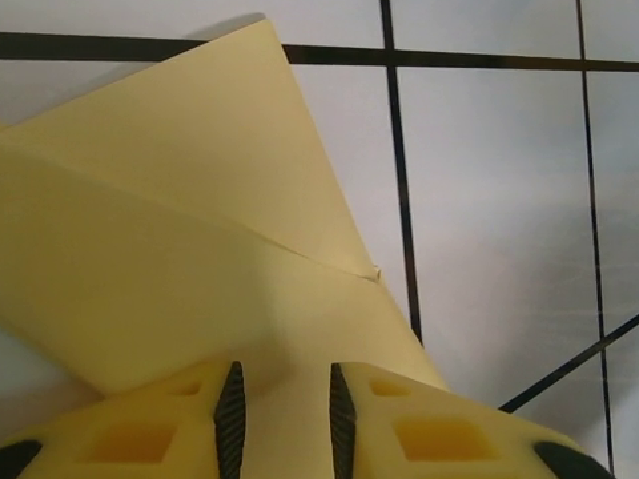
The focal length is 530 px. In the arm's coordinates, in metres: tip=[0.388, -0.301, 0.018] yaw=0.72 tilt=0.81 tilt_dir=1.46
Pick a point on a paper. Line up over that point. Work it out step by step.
Paper: pixel (149, 232)
Spot straight below the gripper: (265, 376)
Error right in the image ≈ -0.022 m
Error up in the image ≈ 0.028 m
Image right, in the arm's axes = (cos(yaw), sin(yaw)) = (cos(0.72), sin(0.72)) = (0.752, 0.659)
Image up, in the arm's axes = (-sin(yaw), cos(yaw)) = (-0.659, 0.752)
Move = error right × image right + error up × image up = -0.022 × (0.752, 0.659) + 0.028 × (-0.659, 0.752) = (-0.035, 0.007) m
New position = tip + move = (0.388, -0.301) + (-0.035, 0.007) = (0.353, -0.294) m
Distance to move = √((-0.035)² + 0.007²) = 0.036 m
Lined up already (within 0.02 m)? 0.036 ≥ 0.02, so no
